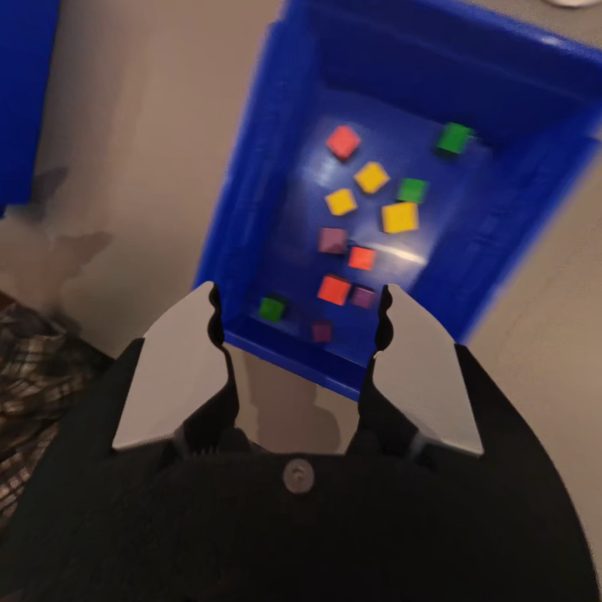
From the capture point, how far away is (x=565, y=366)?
0.892ft

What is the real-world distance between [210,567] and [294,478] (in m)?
0.018

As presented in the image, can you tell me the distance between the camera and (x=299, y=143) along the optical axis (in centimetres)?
26.0

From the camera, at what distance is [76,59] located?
28.3 centimetres

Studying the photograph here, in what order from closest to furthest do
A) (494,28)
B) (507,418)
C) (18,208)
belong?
(507,418), (494,28), (18,208)

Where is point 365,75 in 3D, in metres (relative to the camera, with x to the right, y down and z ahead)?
(0.054, -0.191, 0.214)

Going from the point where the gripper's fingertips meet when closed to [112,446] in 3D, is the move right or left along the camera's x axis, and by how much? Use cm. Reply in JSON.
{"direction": "left", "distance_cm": 4.2}

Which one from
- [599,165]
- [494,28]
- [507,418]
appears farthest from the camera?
[599,165]

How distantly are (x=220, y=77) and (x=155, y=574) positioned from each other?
1.174ft

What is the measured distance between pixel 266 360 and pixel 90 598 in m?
0.248

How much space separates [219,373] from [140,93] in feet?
1.181

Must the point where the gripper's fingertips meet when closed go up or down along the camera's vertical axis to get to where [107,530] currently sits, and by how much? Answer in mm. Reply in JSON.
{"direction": "down", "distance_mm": 47}

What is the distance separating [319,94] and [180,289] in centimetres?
27.3

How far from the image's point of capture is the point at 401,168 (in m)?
0.251

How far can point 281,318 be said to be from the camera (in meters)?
0.317

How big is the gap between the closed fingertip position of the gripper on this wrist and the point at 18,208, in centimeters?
45.6

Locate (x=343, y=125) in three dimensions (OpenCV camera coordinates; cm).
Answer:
(3.9, -16.1, 23.2)

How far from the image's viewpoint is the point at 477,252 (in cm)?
20.3

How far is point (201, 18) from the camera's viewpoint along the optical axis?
0.251 meters

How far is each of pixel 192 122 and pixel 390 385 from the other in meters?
0.335

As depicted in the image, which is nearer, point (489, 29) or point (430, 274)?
point (489, 29)

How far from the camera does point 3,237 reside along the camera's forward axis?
14.43 inches

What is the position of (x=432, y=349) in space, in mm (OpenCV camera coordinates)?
(44, 16, 85)

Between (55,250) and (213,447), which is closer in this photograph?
(213,447)

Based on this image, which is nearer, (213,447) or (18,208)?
(213,447)

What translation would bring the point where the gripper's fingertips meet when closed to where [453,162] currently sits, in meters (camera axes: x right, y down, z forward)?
(0.146, -0.123, 0.098)

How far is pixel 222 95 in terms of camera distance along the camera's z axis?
0.266m
